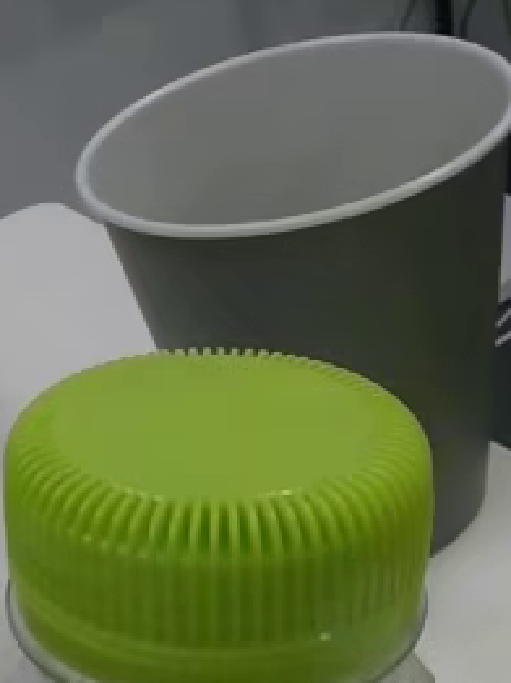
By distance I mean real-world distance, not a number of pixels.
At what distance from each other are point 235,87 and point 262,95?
15 millimetres

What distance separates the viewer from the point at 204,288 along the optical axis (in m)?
0.450

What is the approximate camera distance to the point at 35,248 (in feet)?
3.291

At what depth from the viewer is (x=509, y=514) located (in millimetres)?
582

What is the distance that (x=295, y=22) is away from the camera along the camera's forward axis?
2.348 metres

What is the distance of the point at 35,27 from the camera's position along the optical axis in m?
1.972

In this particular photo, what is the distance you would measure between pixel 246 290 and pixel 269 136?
0.187 metres

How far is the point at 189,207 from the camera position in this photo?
0.595 metres

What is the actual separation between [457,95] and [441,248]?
0.453 feet

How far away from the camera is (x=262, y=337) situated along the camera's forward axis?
0.460 metres

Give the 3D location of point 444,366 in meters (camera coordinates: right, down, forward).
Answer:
(0.088, 0.013, 0.488)

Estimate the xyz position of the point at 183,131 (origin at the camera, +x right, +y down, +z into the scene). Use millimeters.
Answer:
(-39, -111, 582)

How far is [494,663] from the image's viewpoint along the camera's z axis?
0.495 meters

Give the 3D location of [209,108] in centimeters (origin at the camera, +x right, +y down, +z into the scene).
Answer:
(-2.5, -12.4, 58.7)

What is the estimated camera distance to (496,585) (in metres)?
0.539
